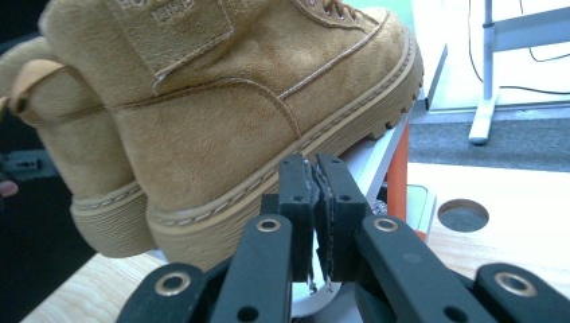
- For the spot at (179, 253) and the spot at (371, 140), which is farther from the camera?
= spot at (371, 140)
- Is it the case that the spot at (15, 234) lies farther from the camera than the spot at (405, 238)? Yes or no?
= yes
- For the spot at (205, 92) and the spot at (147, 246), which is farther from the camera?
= spot at (147, 246)
